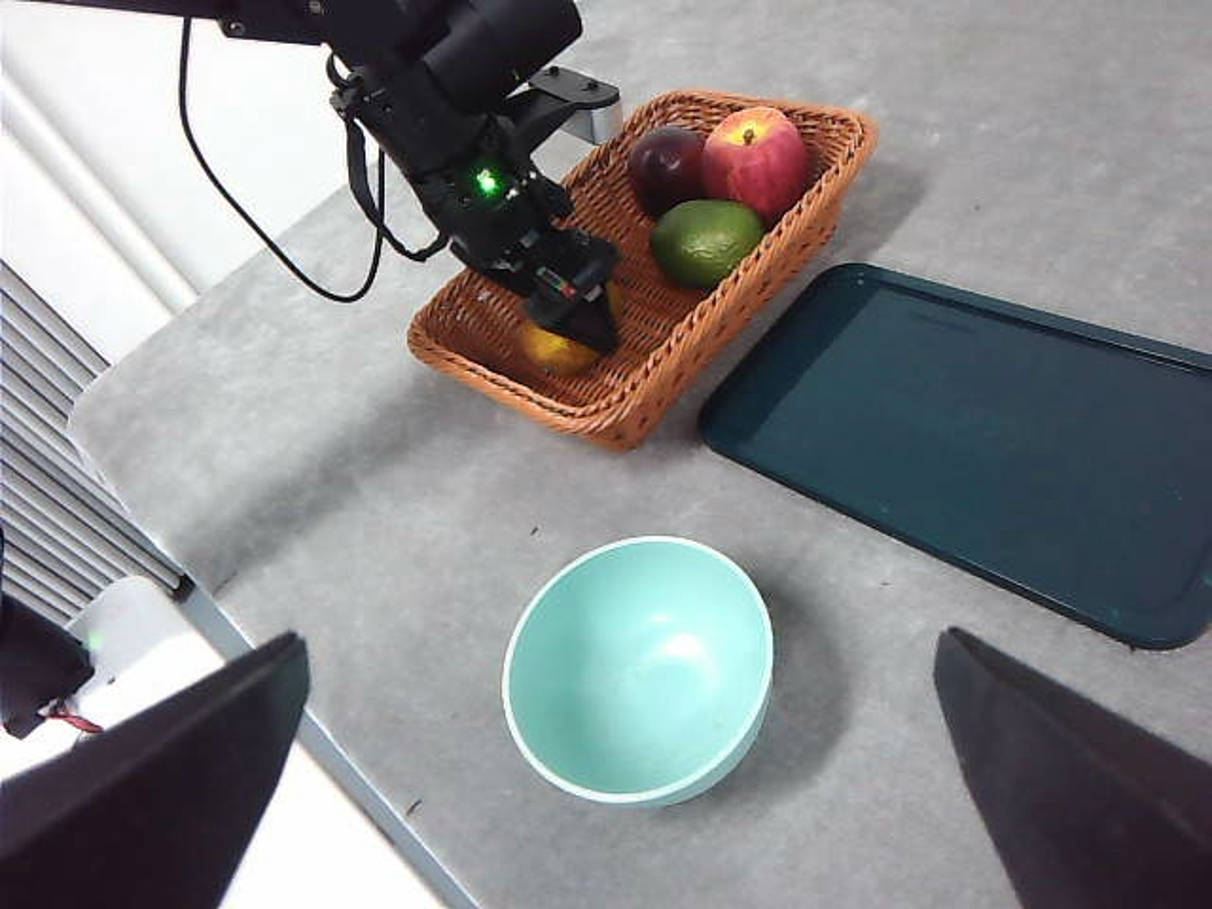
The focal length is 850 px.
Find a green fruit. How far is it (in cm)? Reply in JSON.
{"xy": [705, 239], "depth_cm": 52.3}
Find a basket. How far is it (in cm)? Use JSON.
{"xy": [758, 266], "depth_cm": 48.7}
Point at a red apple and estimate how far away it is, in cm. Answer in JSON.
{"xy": [758, 160], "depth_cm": 52.9}
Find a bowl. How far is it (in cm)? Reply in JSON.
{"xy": [642, 667], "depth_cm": 41.5}
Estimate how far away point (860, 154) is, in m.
0.518
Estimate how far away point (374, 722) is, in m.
0.445
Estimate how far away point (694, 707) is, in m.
0.399
